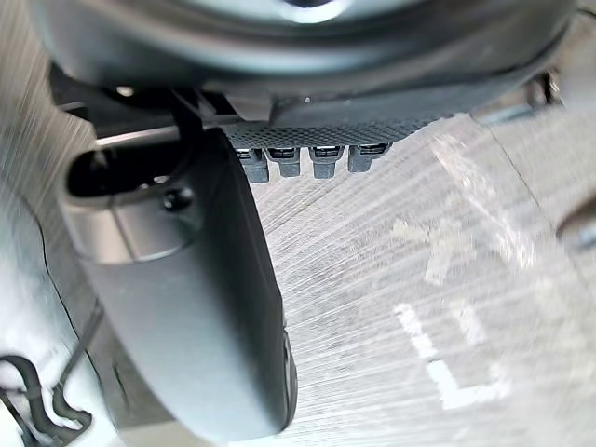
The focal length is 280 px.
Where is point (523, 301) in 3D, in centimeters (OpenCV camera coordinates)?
(43.4, 14.5, 55.1)

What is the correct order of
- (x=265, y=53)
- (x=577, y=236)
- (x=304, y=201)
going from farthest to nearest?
1. (x=304, y=201)
2. (x=577, y=236)
3. (x=265, y=53)

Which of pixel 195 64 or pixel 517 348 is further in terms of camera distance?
pixel 517 348

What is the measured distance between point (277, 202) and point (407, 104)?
665mm

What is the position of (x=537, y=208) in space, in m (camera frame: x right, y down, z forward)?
(0.417, -0.034, 0.497)

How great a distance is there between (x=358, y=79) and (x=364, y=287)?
675mm

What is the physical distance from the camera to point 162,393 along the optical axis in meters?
0.061

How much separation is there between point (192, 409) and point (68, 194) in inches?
2.13

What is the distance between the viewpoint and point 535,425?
60.8 centimetres

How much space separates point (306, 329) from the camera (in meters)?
0.801

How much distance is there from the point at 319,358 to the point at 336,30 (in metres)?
0.872

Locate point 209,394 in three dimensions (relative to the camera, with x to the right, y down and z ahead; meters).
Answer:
(-0.021, 0.038, 0.065)

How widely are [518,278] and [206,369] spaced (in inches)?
25.80

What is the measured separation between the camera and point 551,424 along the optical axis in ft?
1.940

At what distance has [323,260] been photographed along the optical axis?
0.712 m

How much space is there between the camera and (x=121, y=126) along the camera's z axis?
0.051m

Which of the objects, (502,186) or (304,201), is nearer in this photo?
(502,186)

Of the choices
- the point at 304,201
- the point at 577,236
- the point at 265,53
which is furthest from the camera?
the point at 304,201

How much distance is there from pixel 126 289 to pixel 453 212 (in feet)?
1.997

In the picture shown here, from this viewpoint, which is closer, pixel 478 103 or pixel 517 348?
pixel 478 103

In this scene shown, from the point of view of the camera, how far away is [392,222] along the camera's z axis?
2.008ft

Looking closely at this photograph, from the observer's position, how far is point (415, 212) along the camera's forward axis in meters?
0.587

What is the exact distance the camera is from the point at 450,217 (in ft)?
1.847
